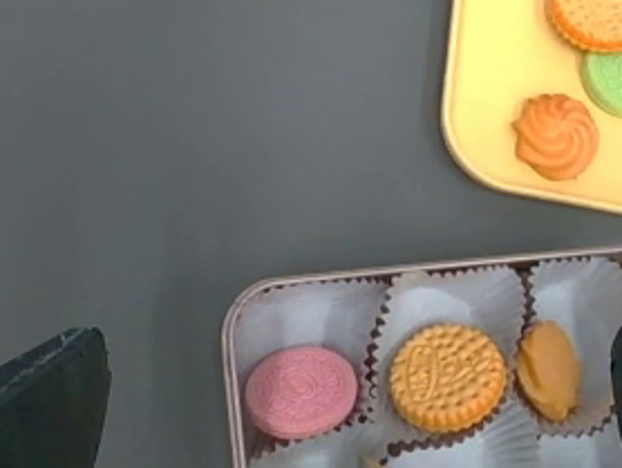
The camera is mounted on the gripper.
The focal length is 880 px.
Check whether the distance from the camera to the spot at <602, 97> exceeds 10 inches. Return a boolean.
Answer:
True
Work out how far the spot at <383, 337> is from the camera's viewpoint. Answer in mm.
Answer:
Approximately 361 millimeters.
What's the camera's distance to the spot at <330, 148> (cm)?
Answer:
It's 39.1 centimeters away.
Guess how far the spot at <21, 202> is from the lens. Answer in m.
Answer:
It's 0.366 meters away.
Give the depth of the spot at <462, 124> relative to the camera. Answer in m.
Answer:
It's 0.402 meters away.
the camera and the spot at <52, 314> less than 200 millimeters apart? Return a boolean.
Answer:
False
